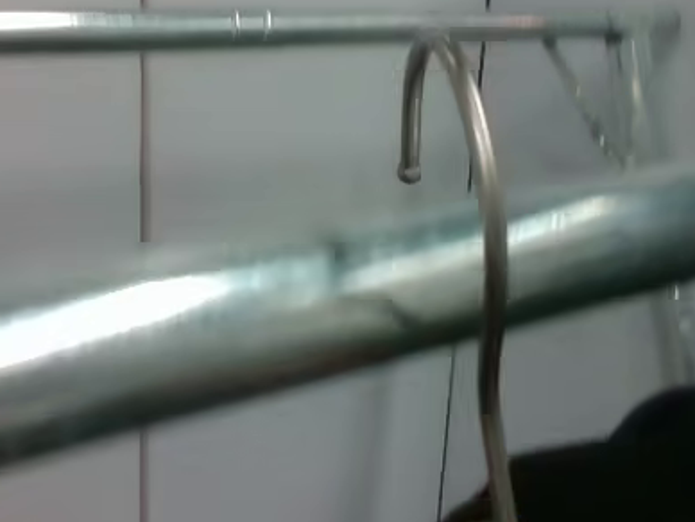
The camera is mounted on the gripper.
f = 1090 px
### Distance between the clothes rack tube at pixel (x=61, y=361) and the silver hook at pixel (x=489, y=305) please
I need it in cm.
7.5 cm

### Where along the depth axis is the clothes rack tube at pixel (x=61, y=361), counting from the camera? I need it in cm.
13.5 cm

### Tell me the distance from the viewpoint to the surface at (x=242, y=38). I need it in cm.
67.4 cm

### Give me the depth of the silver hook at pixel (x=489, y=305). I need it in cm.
18.1 cm

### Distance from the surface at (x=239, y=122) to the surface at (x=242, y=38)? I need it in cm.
22.4 cm

